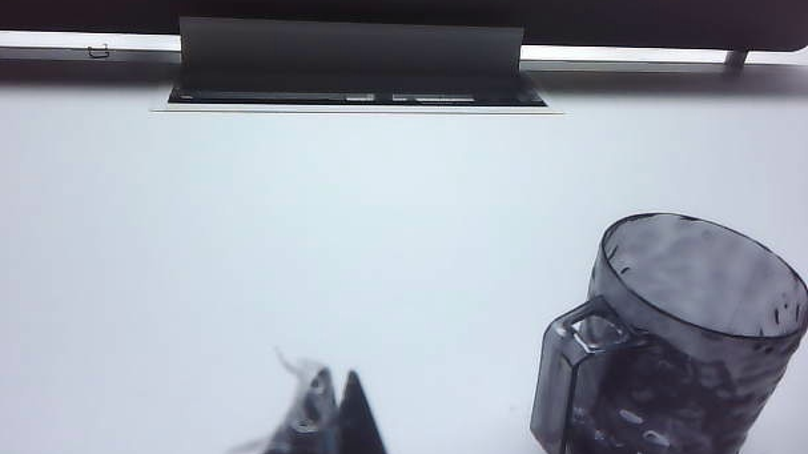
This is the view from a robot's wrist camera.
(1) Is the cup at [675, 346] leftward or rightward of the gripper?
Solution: right
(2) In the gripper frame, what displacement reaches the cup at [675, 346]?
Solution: 10.7 cm right, 8.2 cm down and 8.9 cm forward
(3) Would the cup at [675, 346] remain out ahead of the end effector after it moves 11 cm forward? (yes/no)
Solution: no
